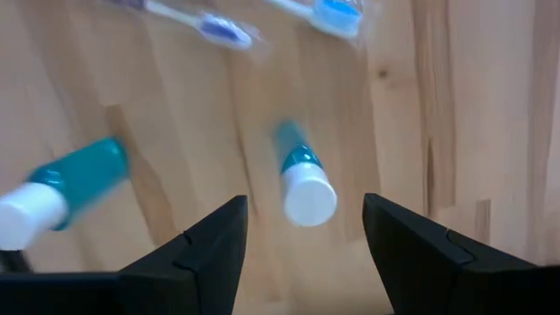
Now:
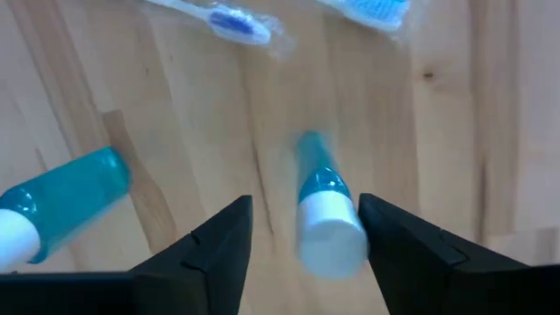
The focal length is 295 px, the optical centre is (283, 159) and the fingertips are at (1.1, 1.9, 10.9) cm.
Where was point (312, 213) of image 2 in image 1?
[294, 179]
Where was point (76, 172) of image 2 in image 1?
[88, 157]
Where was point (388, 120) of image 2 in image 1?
[351, 112]
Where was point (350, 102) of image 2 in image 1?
[318, 97]
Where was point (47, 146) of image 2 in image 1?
[55, 136]
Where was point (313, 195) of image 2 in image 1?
[293, 166]
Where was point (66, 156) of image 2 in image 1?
[72, 145]
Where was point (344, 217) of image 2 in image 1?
[319, 179]
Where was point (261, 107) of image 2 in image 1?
[245, 102]
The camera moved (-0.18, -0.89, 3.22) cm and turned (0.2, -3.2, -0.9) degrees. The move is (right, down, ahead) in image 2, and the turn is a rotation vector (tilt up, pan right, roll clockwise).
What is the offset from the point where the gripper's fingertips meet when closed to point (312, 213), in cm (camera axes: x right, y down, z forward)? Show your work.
Same point in image 1: (294, 179)
Lens distortion: small
Without the rotation = (294, 179) rotated by (-0.2, 3.2, 0.9) degrees = (310, 180)
Disparity in y = 180 - 213 = -33 px
Pixels from centre = 180 - 159 = 21 px
Depth = (focal length * move down - pixels from centre * move ahead) / disparity = (295 * (-0.89) - 21 * 3.22) / (-33) = (-262.55 - 67.62) / (-33) = -330.17 / (-33) = 10.0 cm
Right of the camera = (x - centre x) * depth / focal length = (312 - 283) * 10.0 / 295 = 1.0 cm
Down from the camera = (y - centre y) * depth / focal length = (213 - 159) * 10.0 / 295 = 1.8 cm
Offset = (right, down, depth) - fingertips = (1.0, 1.8, 10.0) - (1.1, 1.9, 10.9) = (-0.1, -0.1, -0.9) cm
Between the fingers? yes
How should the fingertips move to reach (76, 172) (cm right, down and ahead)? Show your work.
Same point in image 1: (88, 157)
Lens distortion: small
Without the rotation = (88, 157) rotated by (-0.2, 3.2, 0.9) degrees = (111, 155)
Disparity in x = 111 - 76 = 35 px
Pixels from centre = 111 - 283 = -172 px
Depth = (focal length * move right - pixels from centre * move ahead) / disparity = (295 * (-0.18) - (-172) * 3.22) / 35 = (-53.1 - (-553.84)) / 35 = 500.74 / 35 = 14.3 cm
Right of the camera = (x - centre x) * depth / focal length = (76 - 283) * 14.3 / 295 = -10.0 cm
Down from the camera = (y - centre y) * depth / focal length = (172 - 159) * 14.3 / 295 = 0.6 cm
Offset = (right, down, depth) - fingertips = (-10.0, 0.6, 14.3) - (1.1, 1.9, 10.9) = (-11.1, -1.3, 3.4) cm
Between the fingers? no
